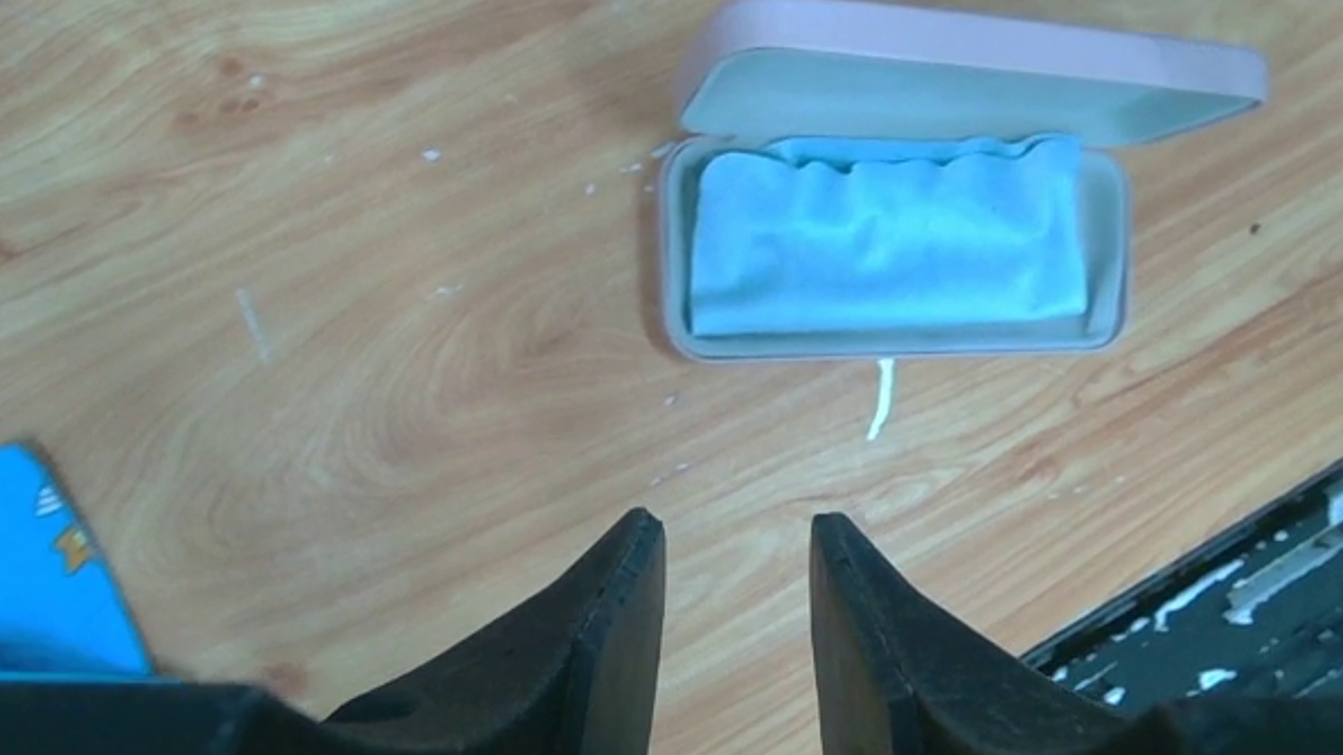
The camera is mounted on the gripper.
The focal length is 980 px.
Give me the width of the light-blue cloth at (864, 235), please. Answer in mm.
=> About 60 millimetres.
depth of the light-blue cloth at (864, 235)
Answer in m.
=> About 0.312 metres.
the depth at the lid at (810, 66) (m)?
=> About 0.238 metres.
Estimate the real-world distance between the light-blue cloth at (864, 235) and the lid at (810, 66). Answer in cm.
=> About 8.2 centimetres.
